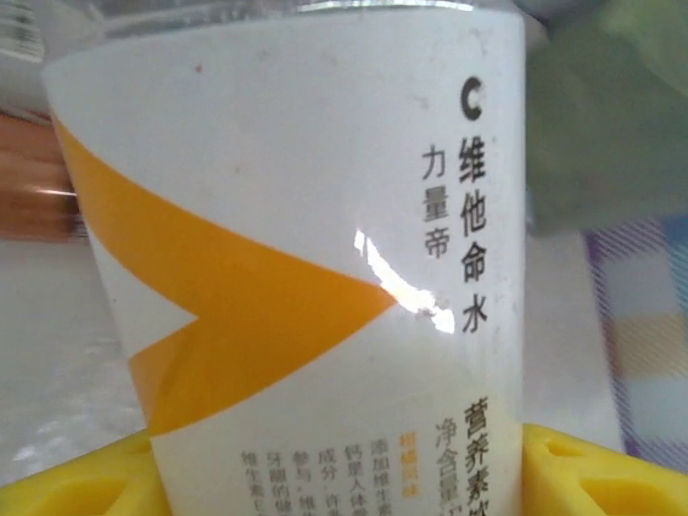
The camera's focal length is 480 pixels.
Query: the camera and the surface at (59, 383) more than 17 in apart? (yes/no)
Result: no
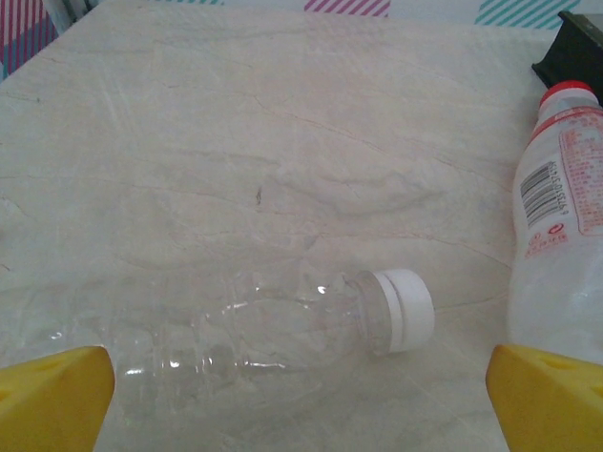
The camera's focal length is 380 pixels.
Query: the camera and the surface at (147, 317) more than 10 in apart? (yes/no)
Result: no
